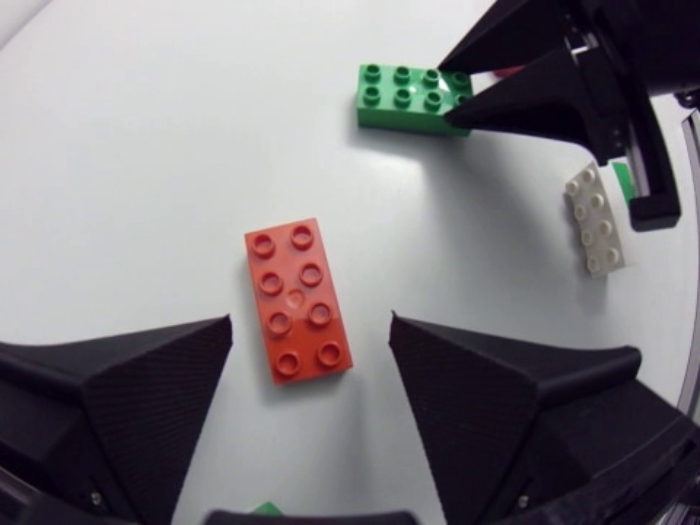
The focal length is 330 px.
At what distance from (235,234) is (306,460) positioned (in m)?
0.111

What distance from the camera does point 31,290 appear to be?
12.9 cm

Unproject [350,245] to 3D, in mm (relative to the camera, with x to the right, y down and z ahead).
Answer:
(0, -8, 154)

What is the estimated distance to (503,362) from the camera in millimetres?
63

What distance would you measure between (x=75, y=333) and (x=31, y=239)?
0.251 ft

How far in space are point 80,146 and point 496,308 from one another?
0.878ft

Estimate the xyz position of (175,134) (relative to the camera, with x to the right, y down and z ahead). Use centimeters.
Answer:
(-9.9, -7.3, 16.1)

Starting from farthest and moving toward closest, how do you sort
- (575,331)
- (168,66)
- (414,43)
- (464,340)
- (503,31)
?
(414,43)
(168,66)
(575,331)
(503,31)
(464,340)

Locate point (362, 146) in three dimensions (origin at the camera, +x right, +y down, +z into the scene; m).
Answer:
(0.007, -0.061, 0.168)

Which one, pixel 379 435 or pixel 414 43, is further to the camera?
pixel 414 43

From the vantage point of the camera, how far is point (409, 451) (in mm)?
133

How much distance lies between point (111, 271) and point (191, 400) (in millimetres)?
103

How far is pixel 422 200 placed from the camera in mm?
163

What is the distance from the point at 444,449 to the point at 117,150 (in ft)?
0.721

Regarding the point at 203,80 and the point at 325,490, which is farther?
the point at 203,80

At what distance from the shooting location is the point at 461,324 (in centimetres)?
15.0

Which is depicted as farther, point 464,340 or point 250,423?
point 250,423

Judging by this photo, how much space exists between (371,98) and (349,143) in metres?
0.027

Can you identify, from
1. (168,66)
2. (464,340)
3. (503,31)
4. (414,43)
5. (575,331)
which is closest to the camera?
(464,340)

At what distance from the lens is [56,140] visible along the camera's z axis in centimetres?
15.4

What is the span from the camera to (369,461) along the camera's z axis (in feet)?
0.429

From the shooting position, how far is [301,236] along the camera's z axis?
133mm

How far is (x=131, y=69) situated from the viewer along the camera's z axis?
173 mm
